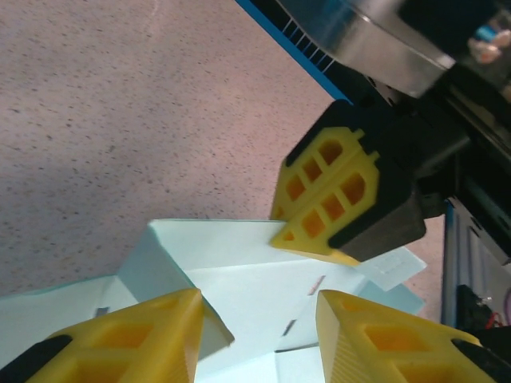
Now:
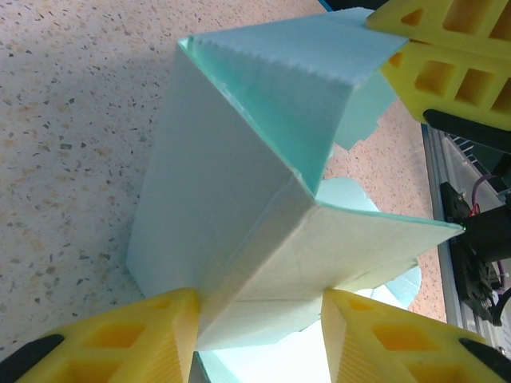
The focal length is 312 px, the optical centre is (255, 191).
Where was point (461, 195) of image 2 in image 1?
[482, 299]
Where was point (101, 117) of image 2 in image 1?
[117, 258]
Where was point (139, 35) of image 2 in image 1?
[159, 181]
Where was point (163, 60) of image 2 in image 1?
[174, 199]
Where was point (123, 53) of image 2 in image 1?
[143, 199]
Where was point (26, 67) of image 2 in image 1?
[72, 225]
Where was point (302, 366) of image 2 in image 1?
out of view
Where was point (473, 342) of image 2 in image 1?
on the gripper
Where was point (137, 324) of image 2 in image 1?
on the gripper
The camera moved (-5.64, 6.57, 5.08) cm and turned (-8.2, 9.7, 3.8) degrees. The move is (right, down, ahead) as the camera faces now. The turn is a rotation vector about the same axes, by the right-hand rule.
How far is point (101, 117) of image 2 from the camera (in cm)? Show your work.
In image 1: (117, 258)
Lens distortion: small
Without the rotation = (117, 258) rotated by (8.2, -9.7, -3.8) degrees = (56, 228)
Shift in y = 228 - 117 = 111 px
Pixels from centre = 228 - 191 = 37 px
Depth = (focal length × move down - pixels from centre × move ahead) / shift = (312 × 6.57 - 37 × 5.08) / 111 = (2049.84 - 187.96) / 111 = 1861.88 / 111 = 16.8 cm
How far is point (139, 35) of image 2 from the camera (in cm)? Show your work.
In image 1: (159, 181)
Lens distortion: small
Without the rotation = (159, 181) rotated by (8.2, -9.7, -3.8) degrees = (93, 142)
Shift in y = 142 - 35 = 107 px
Pixels from centre = 142 - 191 = -49 px
Depth = (focal length × move down - pixels from centre × move ahead) / shift = (312 × 6.57 - (-49) × 5.08) / 107 = (2049.84 - (-248.92)) / 107 = 2298.76 / 107 = 21.5 cm
